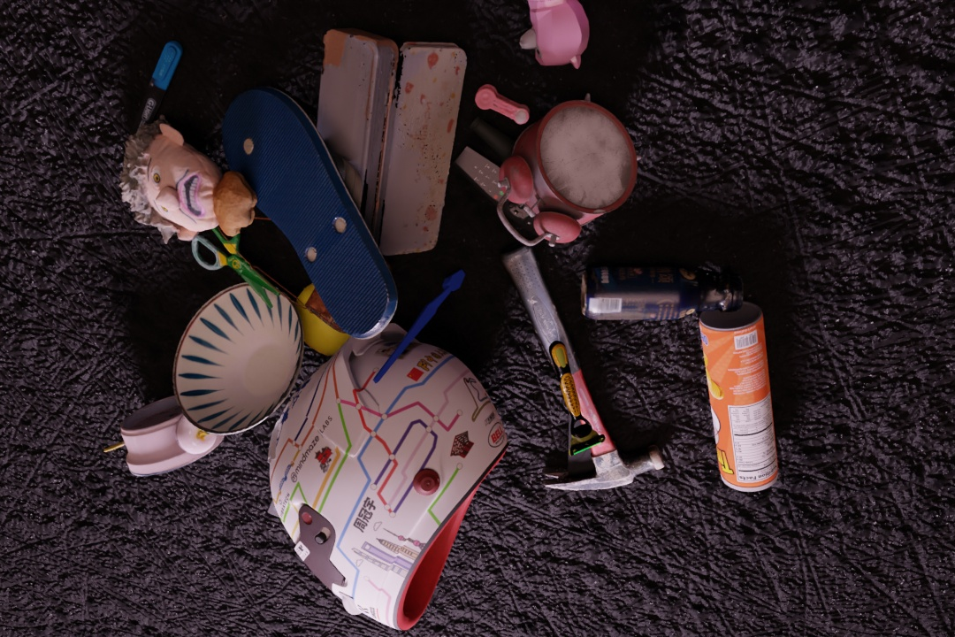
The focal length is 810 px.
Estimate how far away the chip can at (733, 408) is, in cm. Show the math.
Edge pixels: (729, 311), (748, 491)
Actual size parallel to the image plane ~ 19.9 cm
Size in the image = sqrt((748 - 729)**2 + (491 - 311)**2) = 181 px
Depth = focal length * actual size / size in the image = 810 * 19.9 / 181 = 89.1 cm
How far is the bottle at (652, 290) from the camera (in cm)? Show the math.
Edge pixels: (580, 292), (742, 292)
Actual size parallel to the image plane ~ 16.9 cm
Size in the image = 742 - 580 = 162 px
Depth = focal length * actual size / size in the image = 810 * 16.9 / 162 = 84.5 cm
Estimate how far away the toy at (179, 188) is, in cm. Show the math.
Edge pixels: (126, 140), (249, 225)
Actual size parallel to the image plane ~ 15.2 cm
Size in the image = sqrt((249 - 126)**2 + (225 - 140)**2) = 150 px
Depth = focal length * actual size / size in the image = 810 * 15.2 / 150 = 82.1 cm
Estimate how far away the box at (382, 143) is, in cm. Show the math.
Edge pixels: (414, 42), (385, 255)
Actual size parallel to the image plane ~ 21.7 cm
Size in the image = sqrt((414 - 385)**2 + (255 - 42)**2) = 215 px
Depth = focal length * actual size / size in the image = 810 * 21.7 / 215 = 81.8 cm
